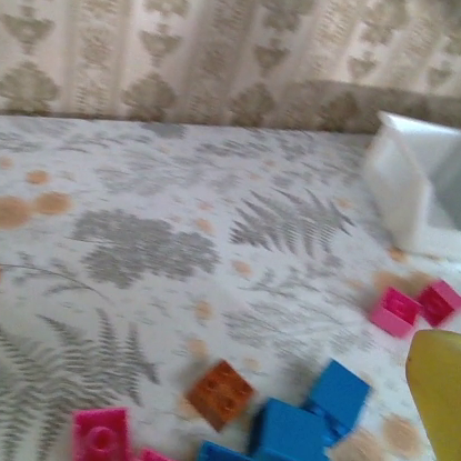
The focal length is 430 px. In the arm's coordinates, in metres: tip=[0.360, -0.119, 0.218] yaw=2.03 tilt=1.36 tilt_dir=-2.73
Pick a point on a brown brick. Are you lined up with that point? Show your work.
Brown brick: pixel (220, 392)
Spot straight below the gripper: below the image
Gap right in the image ~ 0.062 m
Gap up in the image ~ 0.089 m
Image right, in the arm's axes = (cos(yaw), sin(yaw)) = (cos(2.03), sin(2.03)) = (-0.443, 0.896)
Image up, in the arm's axes = (-sin(yaw), cos(yaw)) = (-0.896, -0.443)
Move = gap right * image right + gap up * image up = 0.062 * (-0.443, 0.896) + 0.089 * (-0.896, -0.443) = (-0.107, 0.016) m
New position = tip + move = (0.360, -0.119) + (-0.107, 0.016) = (0.253, -0.103) m
Length of the move = sqrt((-0.107)**2 + 0.016**2) = 0.108 m
Lined up (within 0.02 m)? 0.108 >= 0.02, so no
